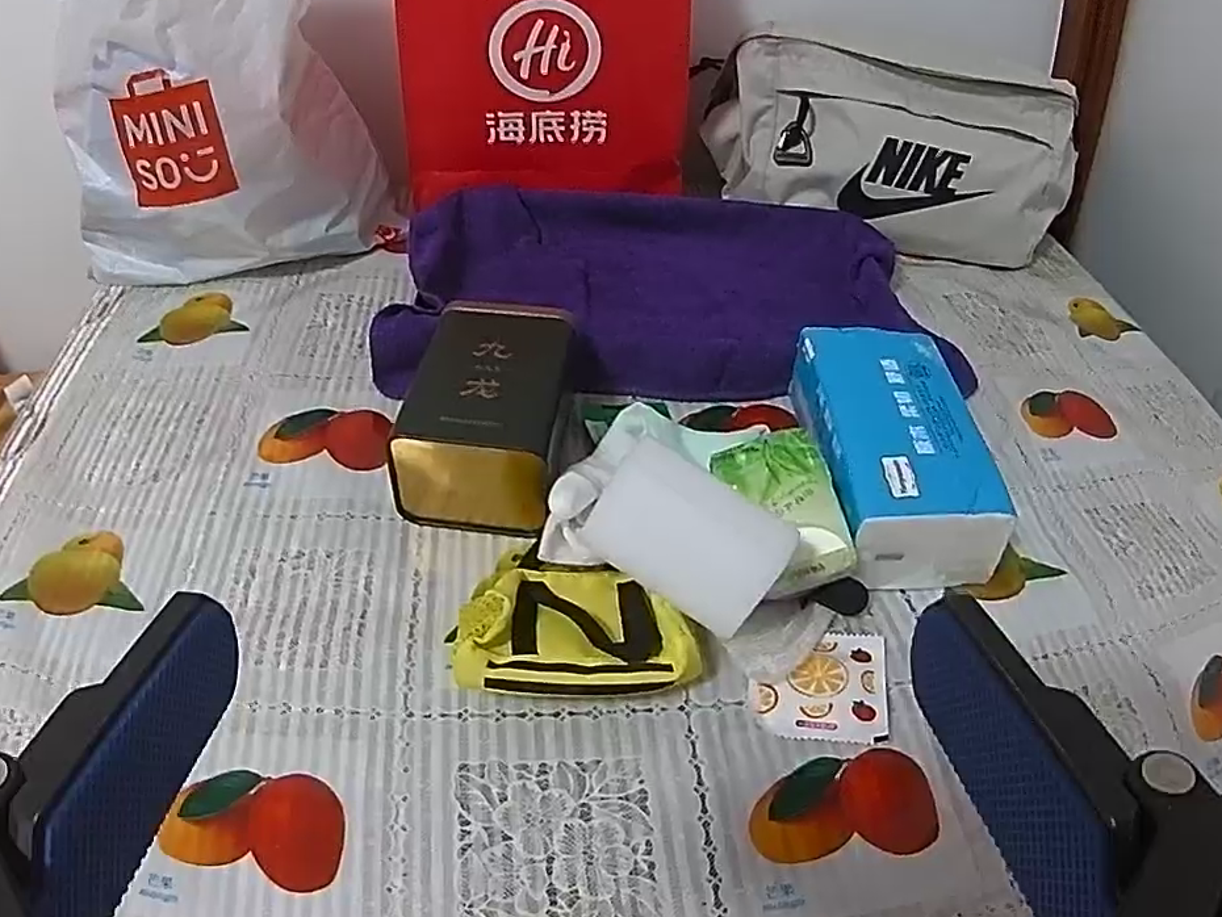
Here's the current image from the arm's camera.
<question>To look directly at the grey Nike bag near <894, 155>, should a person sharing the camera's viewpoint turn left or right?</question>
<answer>right</answer>
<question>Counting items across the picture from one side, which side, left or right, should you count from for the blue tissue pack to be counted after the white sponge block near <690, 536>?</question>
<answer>left</answer>
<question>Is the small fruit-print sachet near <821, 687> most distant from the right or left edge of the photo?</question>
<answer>left</answer>
